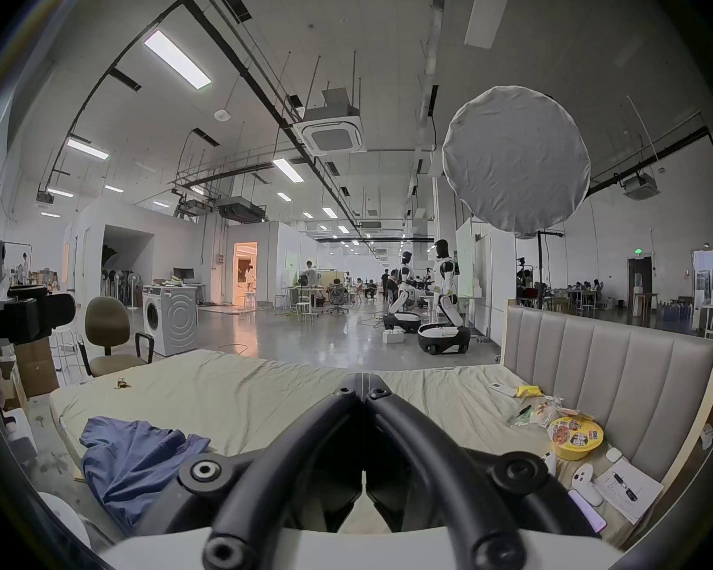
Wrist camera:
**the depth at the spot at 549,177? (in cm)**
78

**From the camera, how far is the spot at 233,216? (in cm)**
675

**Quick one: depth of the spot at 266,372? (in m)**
1.08

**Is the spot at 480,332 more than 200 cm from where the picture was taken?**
Yes

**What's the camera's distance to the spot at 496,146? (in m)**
0.87

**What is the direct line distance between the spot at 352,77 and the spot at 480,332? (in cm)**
570

